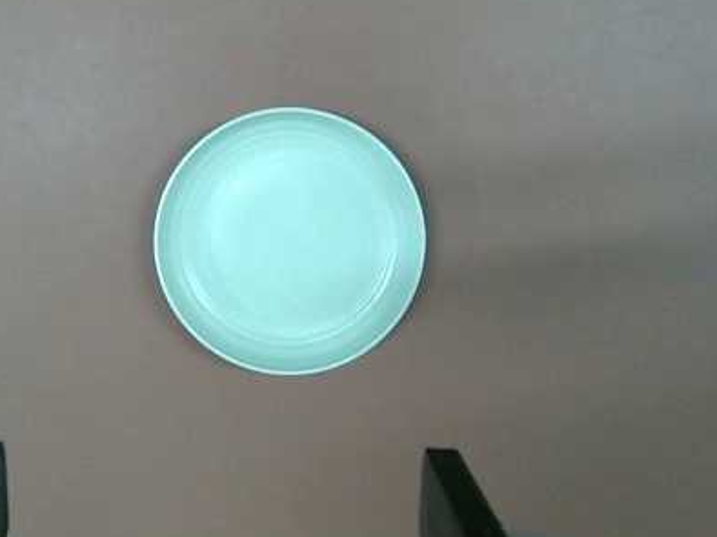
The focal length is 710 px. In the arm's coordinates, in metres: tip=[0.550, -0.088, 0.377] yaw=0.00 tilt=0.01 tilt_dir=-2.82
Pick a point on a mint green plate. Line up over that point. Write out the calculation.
Mint green plate: at (288, 228)
Where the gripper would land: (254, 252)
Error right in the image ≈ 0.026 m
Error up in the image ≈ 0.018 m
Image right, in the arm's axes = (cos(yaw), sin(yaw)) = (cos(0.00), sin(0.00)) = (1.000, 0.000)
Image up, in the arm's axes = (-sin(yaw), cos(yaw)) = (0.000, 1.000)
Move = error right × image right + error up × image up = 0.026 × (1.000, 0.000) + 0.018 × (0.000, 1.000) = (0.026, 0.018) m
Target = tip + move = (0.550, -0.088) + (0.026, 0.018) = (0.576, -0.070) m
Distance to move = √(0.026² + 0.018²) = 0.032 m
Already lined up (within 0.02 m)? 0.032 ≥ 0.02, so no
